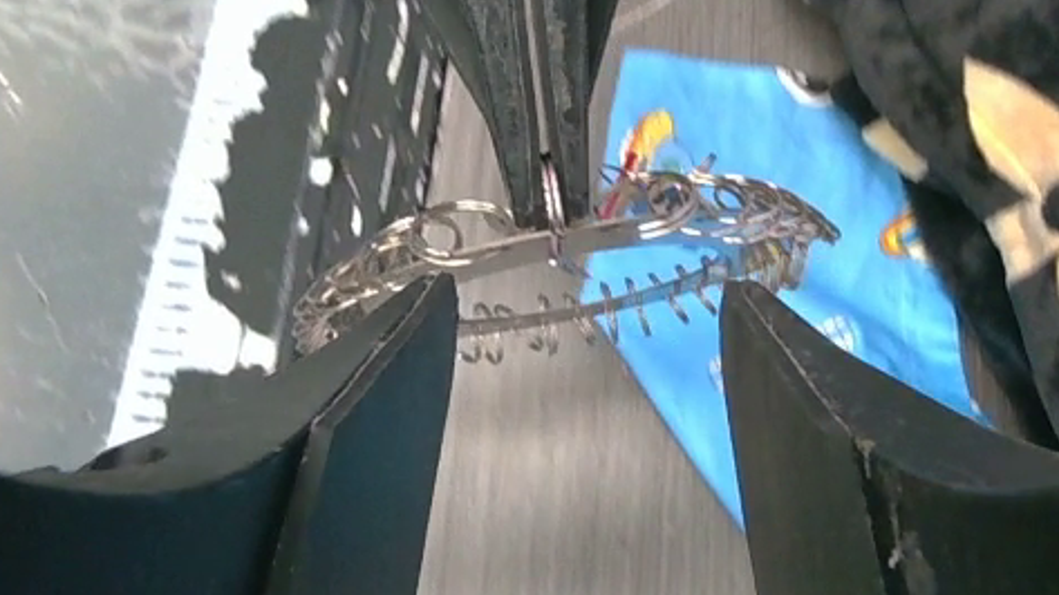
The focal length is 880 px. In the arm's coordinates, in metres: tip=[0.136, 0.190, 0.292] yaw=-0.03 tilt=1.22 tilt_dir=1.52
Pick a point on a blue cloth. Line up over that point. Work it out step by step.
Blue cloth: pixel (867, 294)
Where the gripper would land: (550, 434)
Gap right in the image ≈ 0.158 m
Gap up in the image ≈ 0.069 m
Image right, in the arm's axes = (cos(yaw), sin(yaw)) = (cos(-0.03), sin(-0.03)) = (1.000, -0.030)
Image up, in the arm's axes = (-sin(yaw), cos(yaw)) = (0.030, 1.000)
Move = gap right · image right + gap up · image up = 0.158 · (1.000, -0.030) + 0.069 · (0.030, 1.000) = (0.160, 0.064) m
New position = tip + move = (0.136, 0.190) + (0.160, 0.064) = (0.296, 0.254) m
Length of the move = √(0.160² + 0.064²) = 0.172 m
Already lined up (within 0.02 m)? 0.172 ≥ 0.02, so no
